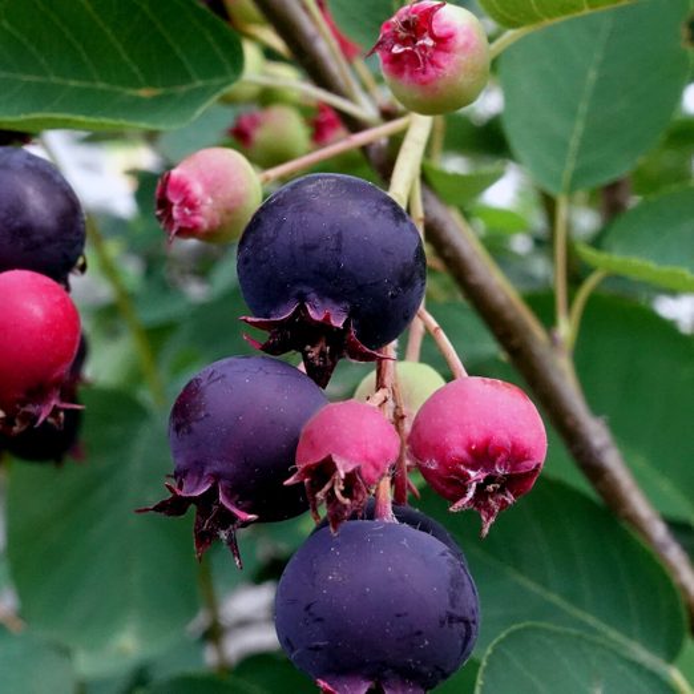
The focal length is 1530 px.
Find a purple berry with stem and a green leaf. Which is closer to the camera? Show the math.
Purple berry with stem: pixel (331, 270), depth ≈ 8.7 cm
Green leaf: pixel (104, 541), depth ≈ 14.8 cm
Depths: 8.7 < 14.8
Closer to the camera: purple berry with stem
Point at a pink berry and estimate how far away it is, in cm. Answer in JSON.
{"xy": [479, 444], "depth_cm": 8.8}
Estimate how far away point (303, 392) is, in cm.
8.8
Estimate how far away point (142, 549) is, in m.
0.146
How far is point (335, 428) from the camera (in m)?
0.085
